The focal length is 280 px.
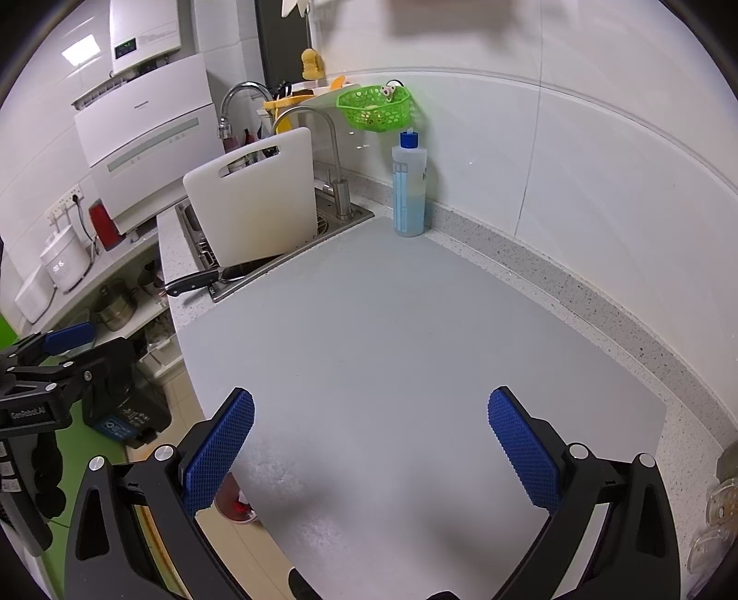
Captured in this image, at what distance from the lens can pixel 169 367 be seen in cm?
127.6

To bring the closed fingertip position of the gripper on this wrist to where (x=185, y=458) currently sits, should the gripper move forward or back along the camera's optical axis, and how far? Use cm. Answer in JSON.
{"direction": "back", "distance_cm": 6.7}

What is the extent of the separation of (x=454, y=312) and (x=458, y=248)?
17.3 centimetres

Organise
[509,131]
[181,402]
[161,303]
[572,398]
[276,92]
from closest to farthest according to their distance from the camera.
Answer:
[572,398], [509,131], [276,92], [161,303], [181,402]

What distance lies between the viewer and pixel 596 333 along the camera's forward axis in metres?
0.363

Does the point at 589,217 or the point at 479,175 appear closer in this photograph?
the point at 589,217

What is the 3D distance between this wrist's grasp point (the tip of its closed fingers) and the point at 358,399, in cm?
21.9

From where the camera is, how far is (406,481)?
265 mm

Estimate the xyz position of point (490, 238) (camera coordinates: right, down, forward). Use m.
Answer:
(0.217, -0.137, 0.477)

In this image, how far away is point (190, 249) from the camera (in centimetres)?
62.4

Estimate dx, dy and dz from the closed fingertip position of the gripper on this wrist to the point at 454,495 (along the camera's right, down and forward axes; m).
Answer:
(0.087, 0.159, 0.119)

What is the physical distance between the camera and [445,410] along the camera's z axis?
0.318m

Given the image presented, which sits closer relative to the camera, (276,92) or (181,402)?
(276,92)

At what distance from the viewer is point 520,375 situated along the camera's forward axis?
1.107 ft

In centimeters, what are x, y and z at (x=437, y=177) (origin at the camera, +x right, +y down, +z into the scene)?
(12.8, -26.8, 50.3)

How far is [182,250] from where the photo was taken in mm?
625

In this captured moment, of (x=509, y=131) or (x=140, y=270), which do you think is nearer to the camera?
(x=509, y=131)

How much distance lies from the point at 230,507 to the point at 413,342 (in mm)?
1008

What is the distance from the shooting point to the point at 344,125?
2.017 feet

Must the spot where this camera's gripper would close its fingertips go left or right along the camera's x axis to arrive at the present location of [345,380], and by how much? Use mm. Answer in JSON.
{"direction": "left", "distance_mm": 36}

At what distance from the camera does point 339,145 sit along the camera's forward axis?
2.206ft

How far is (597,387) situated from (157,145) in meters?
1.394

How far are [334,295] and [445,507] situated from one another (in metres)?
0.353

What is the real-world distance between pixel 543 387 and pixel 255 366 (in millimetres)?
402

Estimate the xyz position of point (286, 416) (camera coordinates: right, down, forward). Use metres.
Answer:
(-0.108, 0.129, 0.324)

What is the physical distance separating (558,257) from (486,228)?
0.143 metres

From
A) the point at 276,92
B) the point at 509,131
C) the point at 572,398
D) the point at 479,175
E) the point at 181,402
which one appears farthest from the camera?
the point at 181,402
